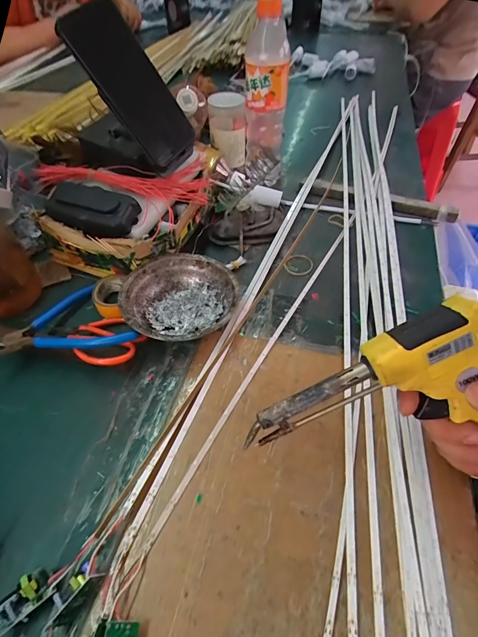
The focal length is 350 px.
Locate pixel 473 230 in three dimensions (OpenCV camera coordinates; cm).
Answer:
(87.0, -32.8, 130.6)

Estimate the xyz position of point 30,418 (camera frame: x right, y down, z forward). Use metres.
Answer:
(-0.199, 0.095, 0.339)

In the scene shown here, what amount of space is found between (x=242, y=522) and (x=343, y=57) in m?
1.136

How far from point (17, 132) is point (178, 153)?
497mm

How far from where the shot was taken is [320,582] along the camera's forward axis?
253 millimetres

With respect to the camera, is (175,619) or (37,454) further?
(37,454)

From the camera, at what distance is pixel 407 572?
0.250 m

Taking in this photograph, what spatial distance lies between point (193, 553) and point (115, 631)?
0.205 feet

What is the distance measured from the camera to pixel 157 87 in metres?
0.404

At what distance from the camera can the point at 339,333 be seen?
1.298ft

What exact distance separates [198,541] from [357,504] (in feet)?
0.414

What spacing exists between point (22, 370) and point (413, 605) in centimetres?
38.8

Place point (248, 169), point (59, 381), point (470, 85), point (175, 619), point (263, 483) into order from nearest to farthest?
point (175, 619) < point (263, 483) < point (59, 381) < point (248, 169) < point (470, 85)

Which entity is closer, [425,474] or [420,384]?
[420,384]

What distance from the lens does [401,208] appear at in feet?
1.731

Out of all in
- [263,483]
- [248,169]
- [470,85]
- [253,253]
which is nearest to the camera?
[263,483]

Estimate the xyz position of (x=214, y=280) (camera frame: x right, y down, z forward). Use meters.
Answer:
(-0.030, -0.046, 0.426)

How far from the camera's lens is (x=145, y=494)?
11.30 inches

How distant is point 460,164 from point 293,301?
2.003 metres

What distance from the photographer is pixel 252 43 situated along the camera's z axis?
0.471m

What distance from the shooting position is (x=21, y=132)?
705mm

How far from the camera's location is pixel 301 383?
352 millimetres

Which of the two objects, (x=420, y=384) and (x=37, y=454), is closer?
(x=420, y=384)
